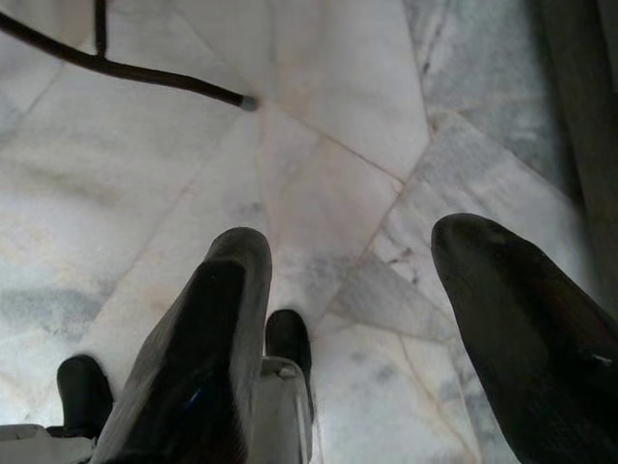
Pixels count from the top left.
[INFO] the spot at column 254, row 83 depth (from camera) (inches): 27.0
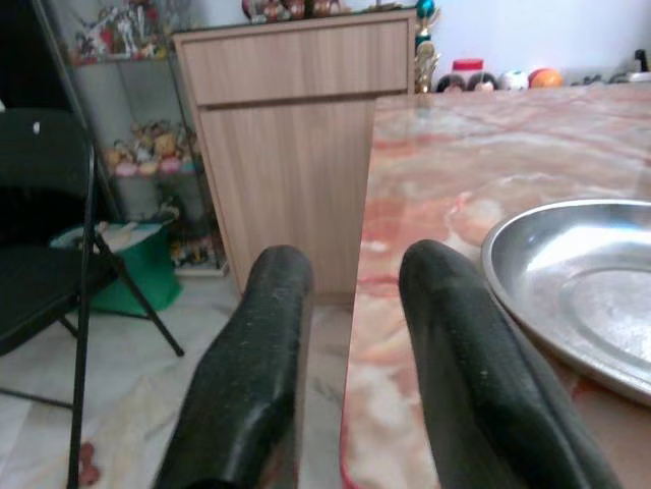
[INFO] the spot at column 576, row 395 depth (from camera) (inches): 7.3
